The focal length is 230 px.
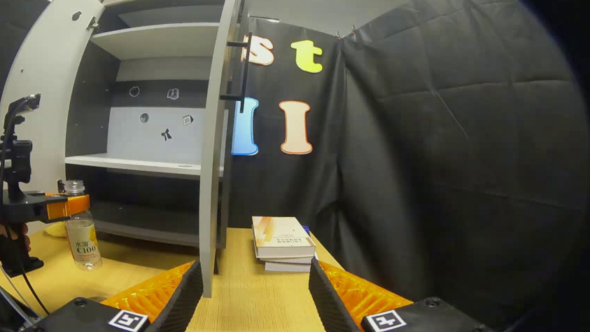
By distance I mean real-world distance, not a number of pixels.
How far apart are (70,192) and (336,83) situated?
4.360 feet

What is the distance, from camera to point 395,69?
880 mm

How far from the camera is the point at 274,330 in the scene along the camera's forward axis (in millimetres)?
379

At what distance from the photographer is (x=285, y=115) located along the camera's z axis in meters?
1.078

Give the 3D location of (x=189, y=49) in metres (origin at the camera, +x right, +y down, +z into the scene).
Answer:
(-0.352, -0.477, 0.626)

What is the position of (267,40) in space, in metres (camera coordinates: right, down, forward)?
(-0.123, -0.792, 1.062)

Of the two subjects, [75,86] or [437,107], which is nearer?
[75,86]

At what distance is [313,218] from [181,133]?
0.823 meters

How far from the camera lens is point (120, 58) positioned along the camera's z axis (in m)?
0.563

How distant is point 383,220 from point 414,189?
0.222m

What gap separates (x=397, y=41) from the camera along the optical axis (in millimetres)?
846

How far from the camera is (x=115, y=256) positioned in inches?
19.91

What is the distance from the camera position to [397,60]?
2.838 feet

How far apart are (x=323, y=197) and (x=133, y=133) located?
980mm

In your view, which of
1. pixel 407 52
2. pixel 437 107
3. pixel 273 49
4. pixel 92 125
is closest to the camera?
pixel 92 125

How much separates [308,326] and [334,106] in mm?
1168

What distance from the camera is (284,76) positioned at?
1090 millimetres

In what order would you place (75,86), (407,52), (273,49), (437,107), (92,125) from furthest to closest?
(273,49) > (407,52) > (437,107) > (92,125) > (75,86)

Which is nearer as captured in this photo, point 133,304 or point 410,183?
point 133,304

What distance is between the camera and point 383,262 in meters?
0.866

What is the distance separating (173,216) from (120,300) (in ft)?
2.392

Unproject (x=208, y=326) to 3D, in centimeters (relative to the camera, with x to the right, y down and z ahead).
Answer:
(-17.3, 41.2, 34.9)

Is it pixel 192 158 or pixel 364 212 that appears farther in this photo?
pixel 364 212
